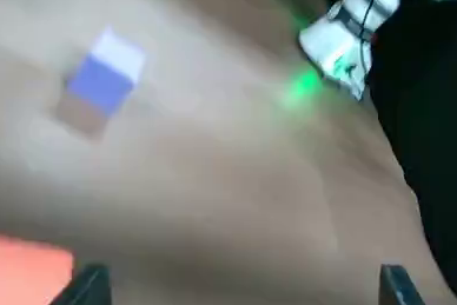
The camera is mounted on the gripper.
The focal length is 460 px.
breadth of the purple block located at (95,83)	6 centimeters
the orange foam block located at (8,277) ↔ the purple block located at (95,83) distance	26 centimeters
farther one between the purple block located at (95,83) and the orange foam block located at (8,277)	the purple block
